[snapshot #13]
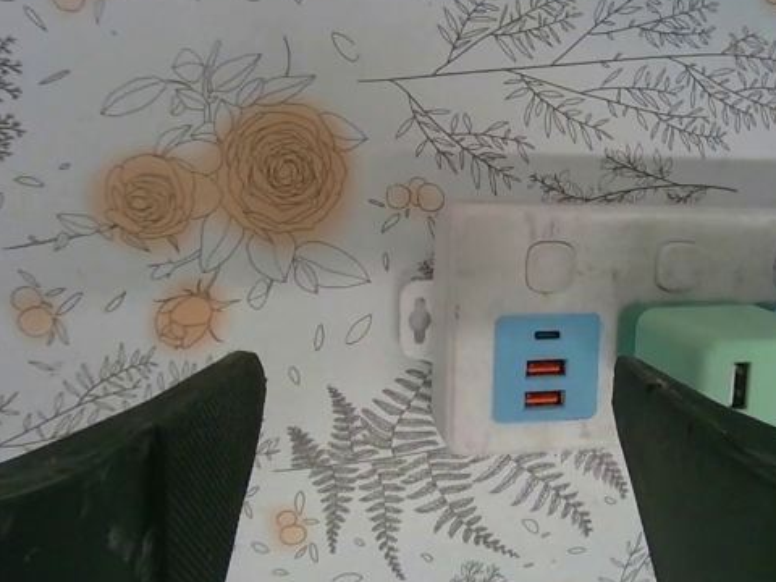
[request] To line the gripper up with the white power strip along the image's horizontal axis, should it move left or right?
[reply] Right
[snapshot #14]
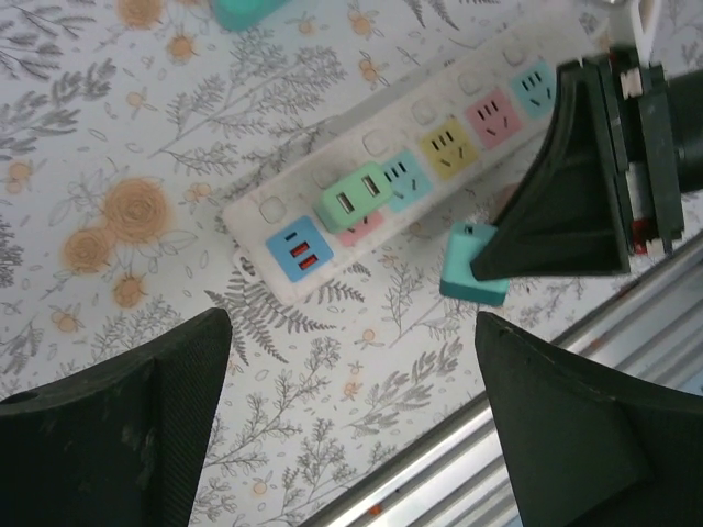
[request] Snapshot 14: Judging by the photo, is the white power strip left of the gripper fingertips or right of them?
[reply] Right
